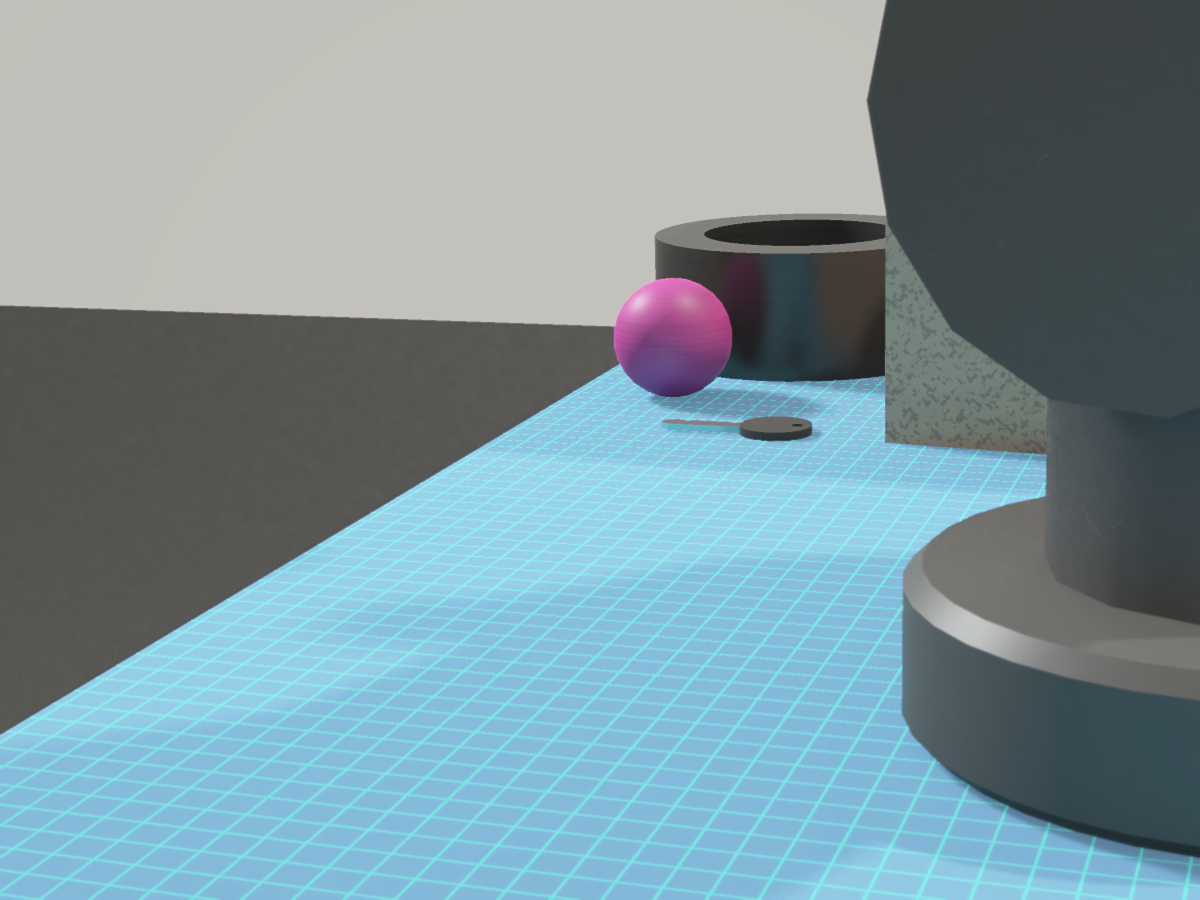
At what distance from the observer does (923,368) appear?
2.211ft

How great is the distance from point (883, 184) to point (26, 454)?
4.20 meters

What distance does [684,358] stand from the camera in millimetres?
740

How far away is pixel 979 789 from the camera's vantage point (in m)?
0.40

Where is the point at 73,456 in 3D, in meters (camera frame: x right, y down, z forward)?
(-1.094, 0.014, 4.376)

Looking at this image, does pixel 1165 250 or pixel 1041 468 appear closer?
pixel 1165 250

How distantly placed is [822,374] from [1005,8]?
16.23 inches

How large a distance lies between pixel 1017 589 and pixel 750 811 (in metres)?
0.07

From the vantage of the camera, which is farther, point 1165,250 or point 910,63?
point 910,63

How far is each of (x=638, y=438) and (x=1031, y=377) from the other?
12.76 inches

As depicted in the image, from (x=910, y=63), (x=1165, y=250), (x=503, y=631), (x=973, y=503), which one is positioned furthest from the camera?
(x=973, y=503)

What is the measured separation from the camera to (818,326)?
30.60 inches

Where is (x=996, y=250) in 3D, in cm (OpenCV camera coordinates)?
(7.2, -3.6, 38.4)

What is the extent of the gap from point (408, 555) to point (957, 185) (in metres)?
0.23

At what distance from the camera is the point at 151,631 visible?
322.9 centimetres

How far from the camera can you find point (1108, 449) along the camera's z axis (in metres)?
0.40

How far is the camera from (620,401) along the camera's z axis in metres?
0.76

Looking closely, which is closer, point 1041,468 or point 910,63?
point 910,63

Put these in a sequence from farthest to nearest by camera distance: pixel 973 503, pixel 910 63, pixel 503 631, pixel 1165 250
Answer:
pixel 973 503
pixel 503 631
pixel 910 63
pixel 1165 250

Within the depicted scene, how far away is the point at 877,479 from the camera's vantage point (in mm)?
639

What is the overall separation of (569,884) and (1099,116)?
0.533 ft

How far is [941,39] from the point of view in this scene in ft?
1.26

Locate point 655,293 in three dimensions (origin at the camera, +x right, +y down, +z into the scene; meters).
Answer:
(0.020, -0.055, 0.746)
